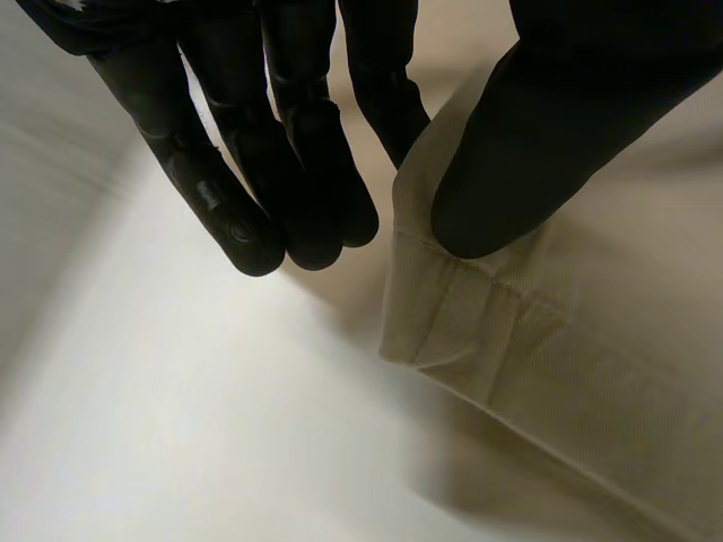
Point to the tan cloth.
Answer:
(542,361)

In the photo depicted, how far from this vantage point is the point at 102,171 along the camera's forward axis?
0.594 meters

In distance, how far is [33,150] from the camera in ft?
1.758

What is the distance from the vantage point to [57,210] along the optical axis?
0.567 m
